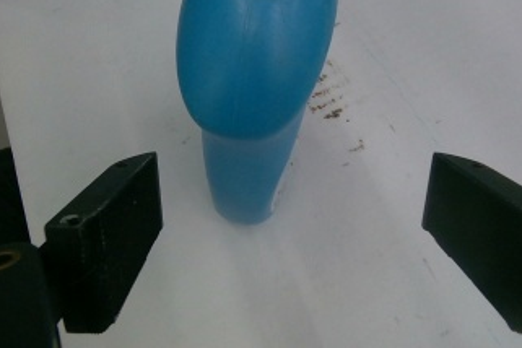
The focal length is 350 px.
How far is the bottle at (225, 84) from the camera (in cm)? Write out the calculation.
True size ~ 4.4 cm
Opposite edges: (178, 79), (311, 93)
Size in the image = sqrt((311 - 178)**2 + (93 - 79)**2) = 134 px
Distance from the camera = focal length * true size / size in the image = 350 * 4.4 / 134 = 11.5 cm
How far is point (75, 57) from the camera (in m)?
0.30
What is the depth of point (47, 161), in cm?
26.2
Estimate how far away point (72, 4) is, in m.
0.32
